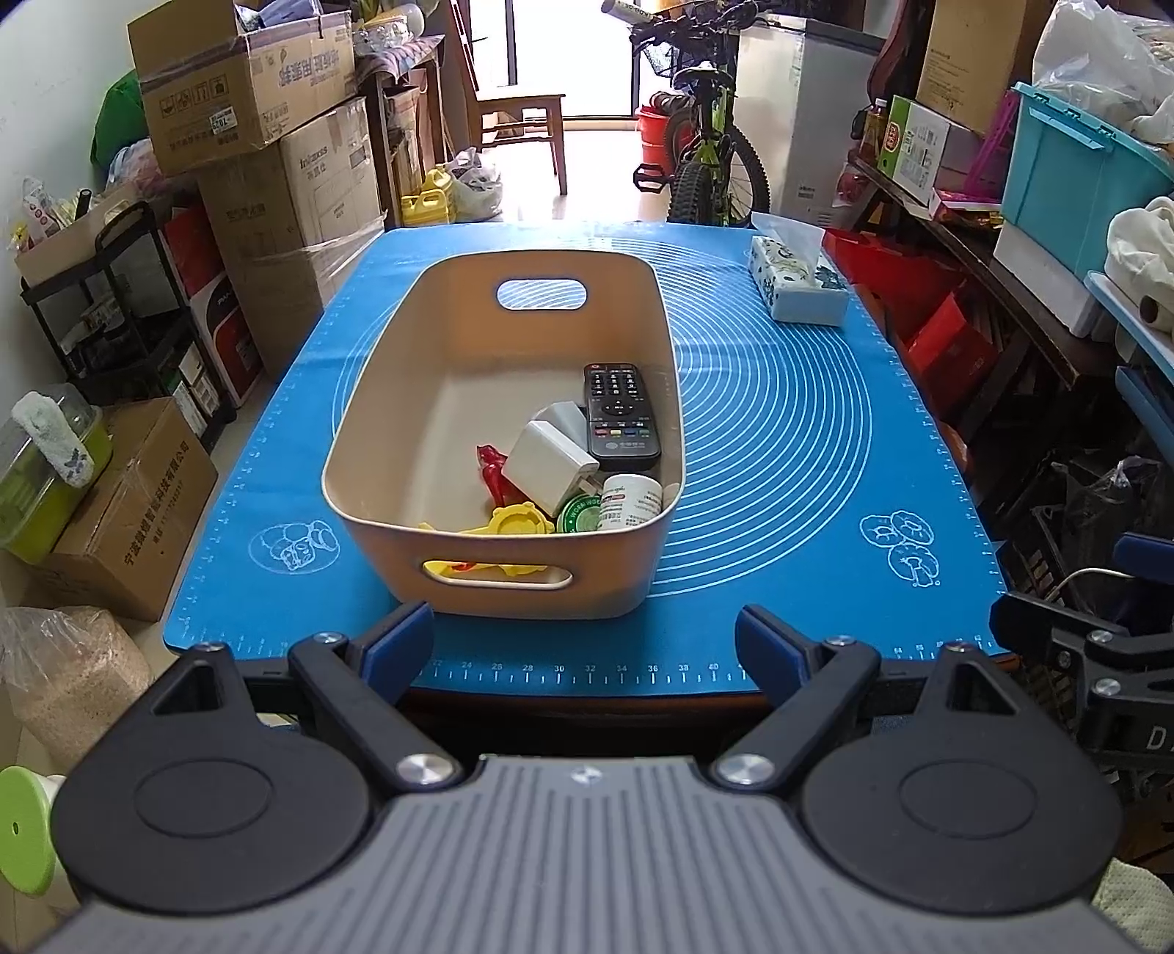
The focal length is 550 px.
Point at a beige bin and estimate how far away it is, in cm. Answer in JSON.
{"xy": [458, 369], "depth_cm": 52.8}
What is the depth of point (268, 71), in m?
0.665
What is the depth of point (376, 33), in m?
1.012
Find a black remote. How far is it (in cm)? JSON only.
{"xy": [621, 428], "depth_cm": 41.4}
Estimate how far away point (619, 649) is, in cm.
35.3
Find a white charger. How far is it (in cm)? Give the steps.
Location: (548, 465)
Opposite edges: (517, 441), (577, 492)
Apparent size = sqrt((577 - 517)^2 + (492 - 441)^2) = 79 px
True size ≈ 5.6 cm
Depth = focal length * true size / apparent size = 550 * 5.6 / 79 = 39.0 cm
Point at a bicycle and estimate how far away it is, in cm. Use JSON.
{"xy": [703, 37], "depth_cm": 116.8}
